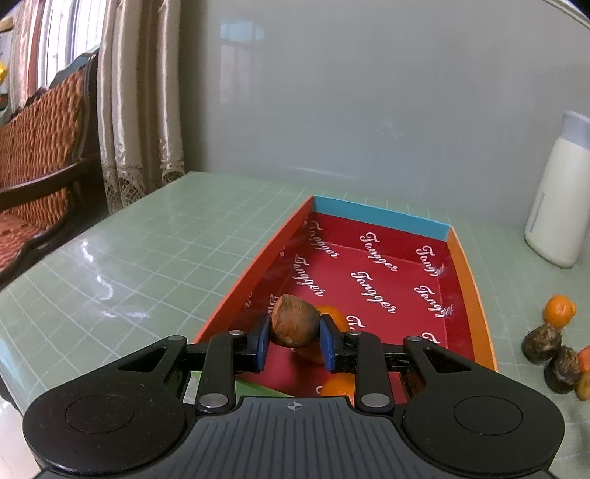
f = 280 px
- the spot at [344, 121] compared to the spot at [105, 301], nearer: The spot at [105, 301]
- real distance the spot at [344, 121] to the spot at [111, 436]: 54.2 centimeters
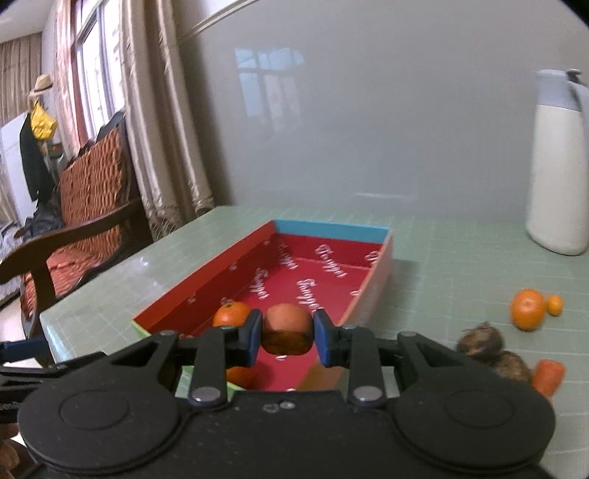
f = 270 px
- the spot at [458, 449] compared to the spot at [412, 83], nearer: The spot at [458, 449]
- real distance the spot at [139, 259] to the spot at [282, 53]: 52.8 centimeters
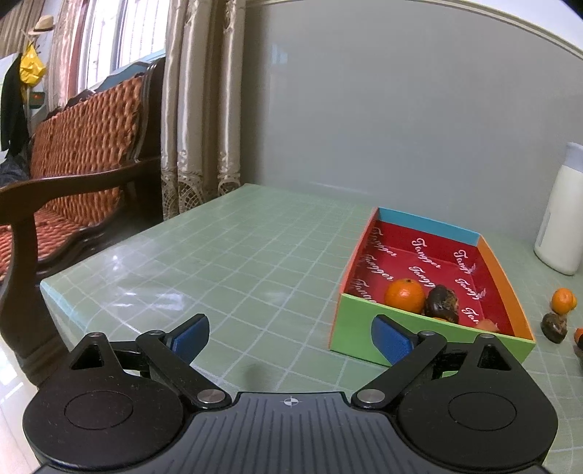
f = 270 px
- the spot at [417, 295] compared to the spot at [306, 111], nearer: The spot at [417, 295]
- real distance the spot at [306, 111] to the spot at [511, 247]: 57.0 centimeters
